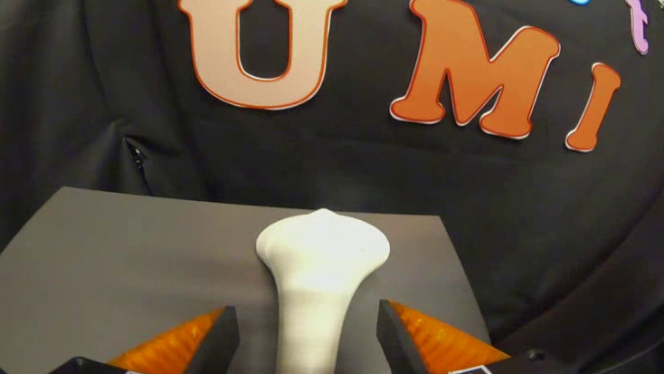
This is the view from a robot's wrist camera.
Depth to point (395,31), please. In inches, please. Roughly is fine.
about 21 in

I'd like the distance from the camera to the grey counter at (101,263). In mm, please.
about 207 mm

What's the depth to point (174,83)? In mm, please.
about 630 mm

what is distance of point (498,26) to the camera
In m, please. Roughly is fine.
about 0.48 m

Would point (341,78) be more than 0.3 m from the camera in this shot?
yes

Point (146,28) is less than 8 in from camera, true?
no

